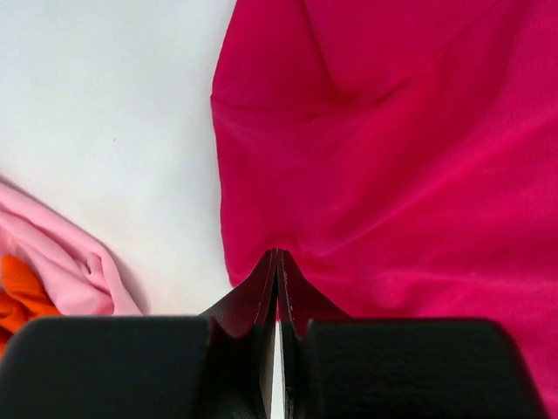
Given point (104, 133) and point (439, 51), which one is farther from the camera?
point (104, 133)

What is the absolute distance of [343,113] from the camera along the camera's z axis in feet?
0.498

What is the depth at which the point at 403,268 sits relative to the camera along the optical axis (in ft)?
0.571

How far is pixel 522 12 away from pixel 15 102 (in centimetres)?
29.0

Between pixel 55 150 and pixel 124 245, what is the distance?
85 millimetres

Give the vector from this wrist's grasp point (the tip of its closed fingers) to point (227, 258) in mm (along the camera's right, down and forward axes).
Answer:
(-32, 11, 70)

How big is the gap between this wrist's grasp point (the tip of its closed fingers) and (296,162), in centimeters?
4.9

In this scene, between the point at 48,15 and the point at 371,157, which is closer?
the point at 371,157

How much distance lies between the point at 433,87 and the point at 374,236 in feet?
0.240

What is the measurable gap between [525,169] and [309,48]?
0.101 m

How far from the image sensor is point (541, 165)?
132mm

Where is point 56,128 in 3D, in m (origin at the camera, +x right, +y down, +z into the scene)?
(-0.154, -0.059, 0.232)

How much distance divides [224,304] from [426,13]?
123mm

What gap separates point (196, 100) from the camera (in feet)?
0.593

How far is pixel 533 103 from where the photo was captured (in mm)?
123

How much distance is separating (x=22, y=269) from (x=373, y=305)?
27.9 centimetres

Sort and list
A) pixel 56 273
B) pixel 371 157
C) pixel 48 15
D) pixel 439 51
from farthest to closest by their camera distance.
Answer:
1. pixel 56 273
2. pixel 48 15
3. pixel 371 157
4. pixel 439 51

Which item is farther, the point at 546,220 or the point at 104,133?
the point at 104,133

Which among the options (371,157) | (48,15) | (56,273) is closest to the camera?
(371,157)

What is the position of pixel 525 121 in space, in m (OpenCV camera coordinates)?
(0.092, -0.035, 0.127)

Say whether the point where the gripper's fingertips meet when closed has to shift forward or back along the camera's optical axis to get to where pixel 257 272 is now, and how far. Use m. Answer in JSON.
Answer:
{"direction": "back", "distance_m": 0.039}

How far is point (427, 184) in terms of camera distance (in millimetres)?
150

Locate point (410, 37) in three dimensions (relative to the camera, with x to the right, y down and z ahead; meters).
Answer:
(0.049, -0.067, 0.129)

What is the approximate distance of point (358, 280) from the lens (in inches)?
7.40

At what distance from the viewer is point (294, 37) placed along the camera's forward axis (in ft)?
0.475

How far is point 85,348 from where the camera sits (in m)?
0.032

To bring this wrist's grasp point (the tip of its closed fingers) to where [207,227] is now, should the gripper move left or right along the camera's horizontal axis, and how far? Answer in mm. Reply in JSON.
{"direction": "left", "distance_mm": 47}
